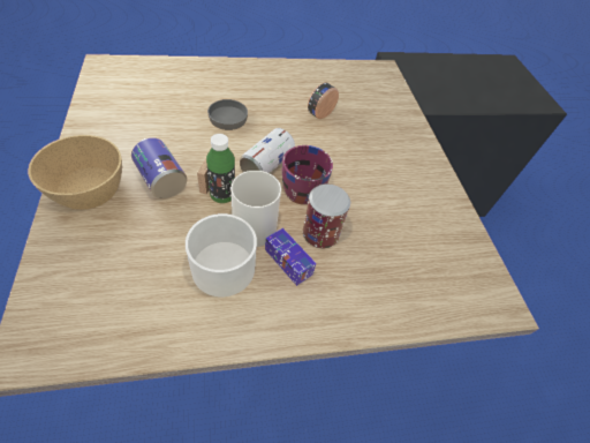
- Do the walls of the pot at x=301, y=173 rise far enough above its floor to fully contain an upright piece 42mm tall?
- yes
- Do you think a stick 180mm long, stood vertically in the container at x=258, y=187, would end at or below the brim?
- no
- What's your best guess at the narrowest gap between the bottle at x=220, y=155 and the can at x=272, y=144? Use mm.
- 39mm
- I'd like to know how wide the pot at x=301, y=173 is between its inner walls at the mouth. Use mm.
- 93mm
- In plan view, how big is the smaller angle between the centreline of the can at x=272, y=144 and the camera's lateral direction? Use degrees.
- 55°
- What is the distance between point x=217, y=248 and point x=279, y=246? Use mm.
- 118mm
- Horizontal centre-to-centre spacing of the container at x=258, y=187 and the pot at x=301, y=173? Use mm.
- 145mm
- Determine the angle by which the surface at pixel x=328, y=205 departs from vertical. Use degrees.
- 89°
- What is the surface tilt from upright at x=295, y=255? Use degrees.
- 90°
